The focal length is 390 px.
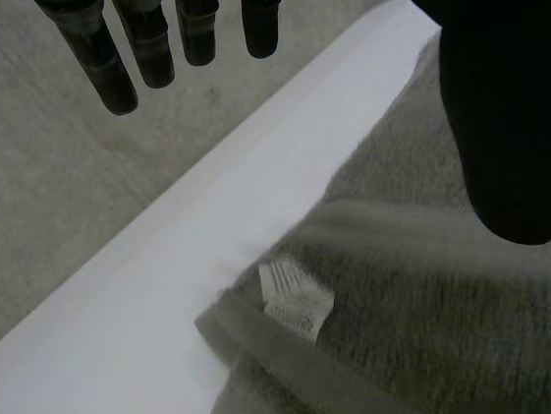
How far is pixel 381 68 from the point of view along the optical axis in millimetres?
470

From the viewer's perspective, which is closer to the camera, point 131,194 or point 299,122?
point 299,122

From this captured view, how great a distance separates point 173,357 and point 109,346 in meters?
0.10

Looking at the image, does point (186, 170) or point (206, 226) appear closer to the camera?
point (206, 226)

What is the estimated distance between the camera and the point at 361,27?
2.485 ft

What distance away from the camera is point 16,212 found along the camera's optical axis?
20.88 inches

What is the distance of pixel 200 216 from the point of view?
429 millimetres

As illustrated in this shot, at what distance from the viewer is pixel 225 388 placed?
0.20m

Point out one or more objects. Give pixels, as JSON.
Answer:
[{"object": "white label", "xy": [295, 300]}]

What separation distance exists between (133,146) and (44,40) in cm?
18.7

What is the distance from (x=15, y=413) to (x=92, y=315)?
9.8 centimetres

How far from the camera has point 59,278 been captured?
56.5 centimetres

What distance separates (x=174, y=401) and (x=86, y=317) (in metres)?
0.23

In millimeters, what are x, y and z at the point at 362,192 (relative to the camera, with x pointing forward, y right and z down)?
(274, 62, -11)

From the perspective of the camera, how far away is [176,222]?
46.4 centimetres

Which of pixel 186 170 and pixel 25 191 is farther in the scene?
pixel 186 170

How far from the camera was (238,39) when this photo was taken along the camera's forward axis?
2.282 ft

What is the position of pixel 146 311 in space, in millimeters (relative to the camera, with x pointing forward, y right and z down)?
(325, -109, 88)
